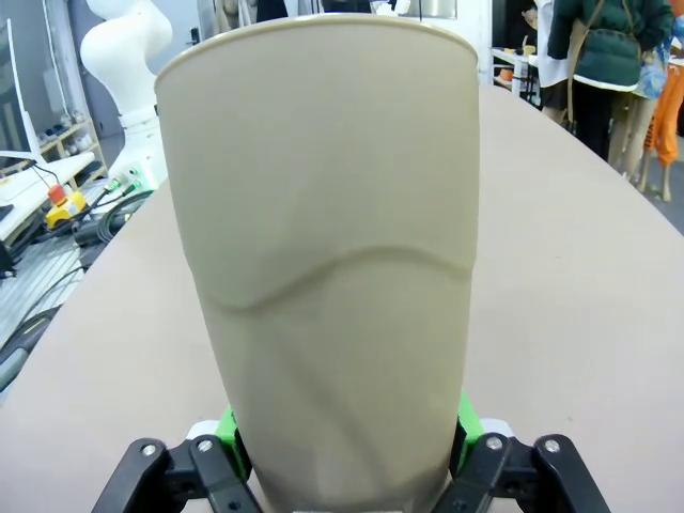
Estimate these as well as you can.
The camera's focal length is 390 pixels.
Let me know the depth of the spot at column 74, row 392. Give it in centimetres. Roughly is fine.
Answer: About 21 cm
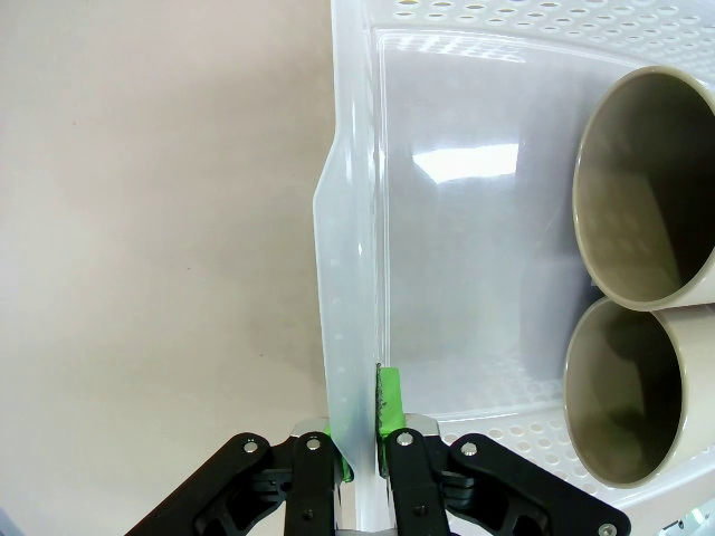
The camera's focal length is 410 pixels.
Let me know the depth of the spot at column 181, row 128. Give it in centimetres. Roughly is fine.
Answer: About 15 cm
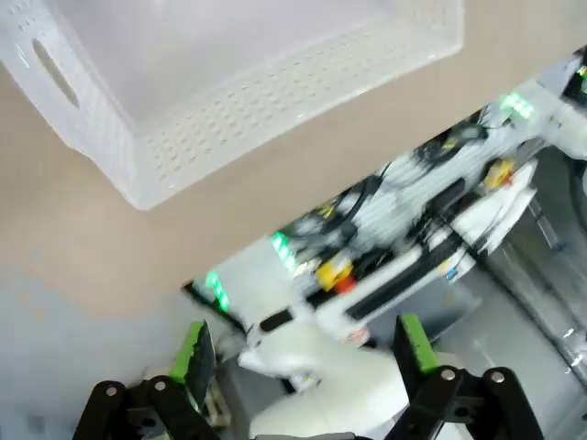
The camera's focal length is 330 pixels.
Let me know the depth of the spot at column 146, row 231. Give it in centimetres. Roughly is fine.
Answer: About 31 cm
